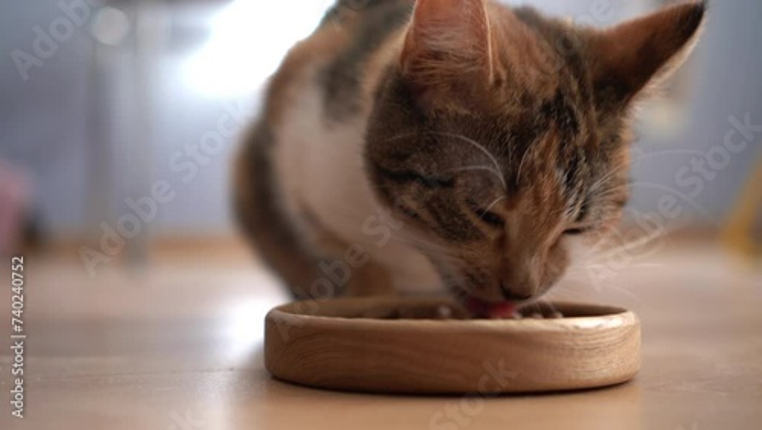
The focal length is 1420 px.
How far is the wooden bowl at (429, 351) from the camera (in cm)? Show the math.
Edge pixels: (264, 337), (641, 349)
Actual size ≈ 13.2 cm
Apparent size = √((641 - 264)² + (349 - 337)²) = 377 px
Distance from the camera = focal length × actual size / apparent size = 1420 × 13.2 / 377 = 49.7 cm
